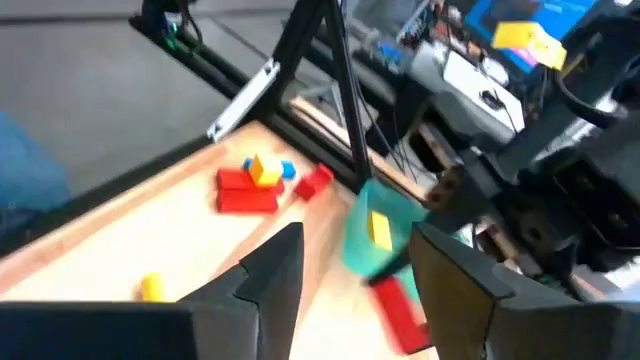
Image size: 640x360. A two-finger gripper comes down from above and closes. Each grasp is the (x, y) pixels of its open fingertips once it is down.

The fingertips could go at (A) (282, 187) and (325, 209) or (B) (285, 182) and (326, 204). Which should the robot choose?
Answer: B

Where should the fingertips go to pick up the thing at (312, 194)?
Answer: [[289, 181], [331, 191]]

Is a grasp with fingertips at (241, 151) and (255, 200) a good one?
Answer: Yes

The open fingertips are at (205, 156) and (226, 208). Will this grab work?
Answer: No

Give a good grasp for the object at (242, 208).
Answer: [[232, 163], [284, 195]]

